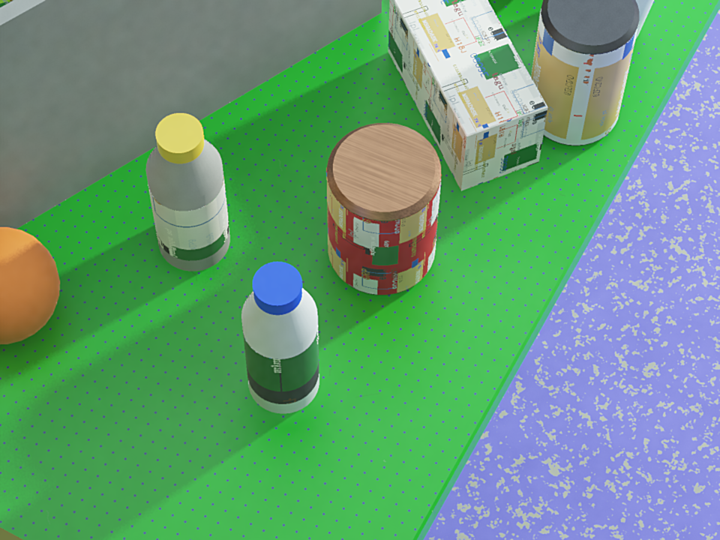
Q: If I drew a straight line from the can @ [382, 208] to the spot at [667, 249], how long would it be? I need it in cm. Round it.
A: 110 cm.
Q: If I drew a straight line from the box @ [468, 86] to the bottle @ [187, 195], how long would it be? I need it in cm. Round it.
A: 21 cm.
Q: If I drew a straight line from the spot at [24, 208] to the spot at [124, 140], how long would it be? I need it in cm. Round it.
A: 8 cm.
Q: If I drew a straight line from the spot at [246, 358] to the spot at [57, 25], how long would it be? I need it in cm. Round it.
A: 24 cm.
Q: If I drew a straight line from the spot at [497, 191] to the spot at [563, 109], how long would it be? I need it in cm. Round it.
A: 8 cm.
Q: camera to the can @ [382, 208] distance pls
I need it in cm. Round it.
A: 125 cm.
